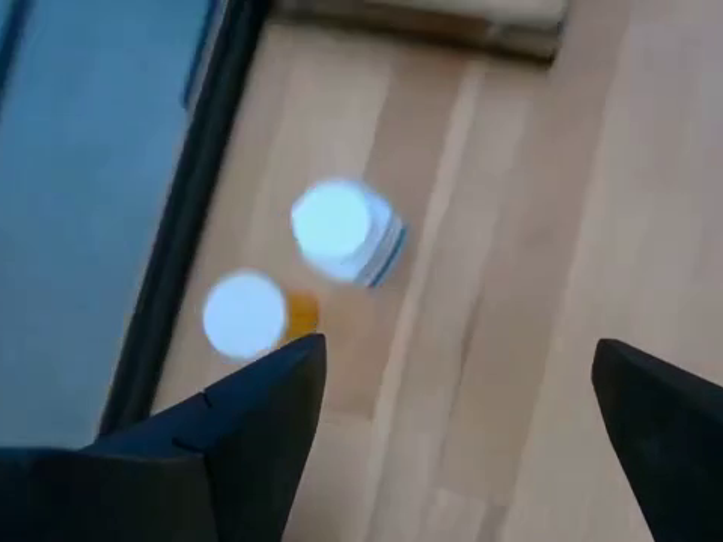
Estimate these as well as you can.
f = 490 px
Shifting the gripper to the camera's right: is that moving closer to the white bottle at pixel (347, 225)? No.
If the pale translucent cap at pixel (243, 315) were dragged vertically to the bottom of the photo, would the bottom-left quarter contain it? Yes.
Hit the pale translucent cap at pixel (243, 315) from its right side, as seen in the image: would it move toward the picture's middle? No.
